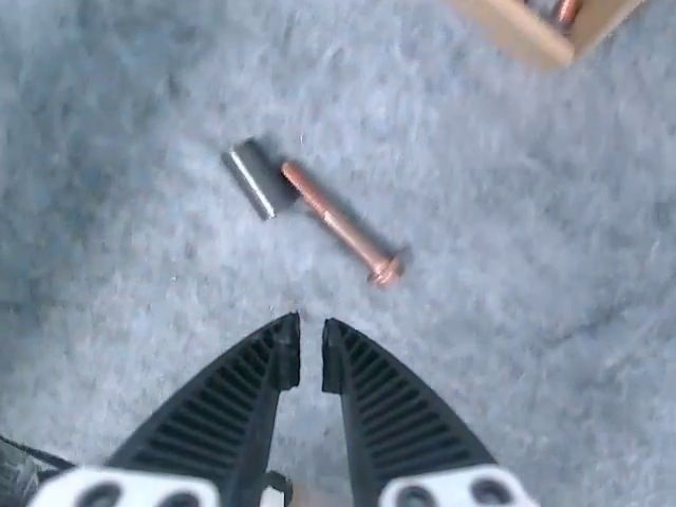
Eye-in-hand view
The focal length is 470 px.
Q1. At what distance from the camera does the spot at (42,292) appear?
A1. About 232mm

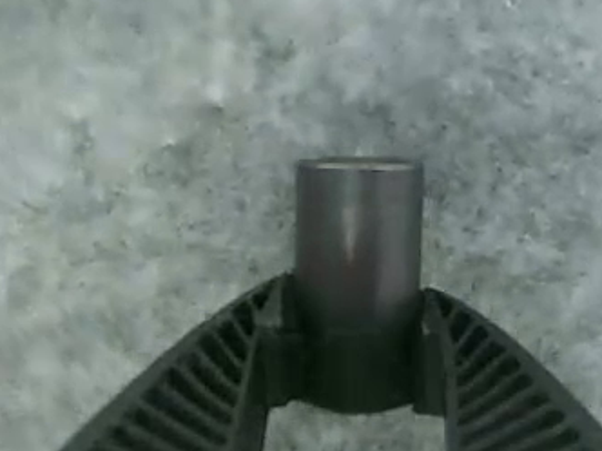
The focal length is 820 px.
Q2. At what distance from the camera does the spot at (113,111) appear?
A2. About 144mm

